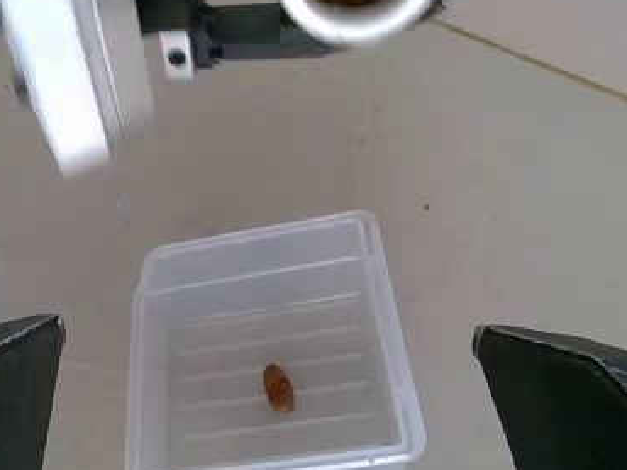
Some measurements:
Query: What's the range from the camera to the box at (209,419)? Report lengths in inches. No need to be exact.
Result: Close to 10 inches.
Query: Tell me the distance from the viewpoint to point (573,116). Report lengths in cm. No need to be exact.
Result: The camera is 34 centimetres from point (573,116).
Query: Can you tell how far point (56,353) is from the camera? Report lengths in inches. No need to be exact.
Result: 4 inches or so.
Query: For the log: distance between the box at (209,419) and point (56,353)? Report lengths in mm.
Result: I'd say 175 millimetres.
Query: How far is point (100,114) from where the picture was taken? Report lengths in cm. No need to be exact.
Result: 14 centimetres, roughly.
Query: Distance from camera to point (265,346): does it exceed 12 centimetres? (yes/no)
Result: Yes
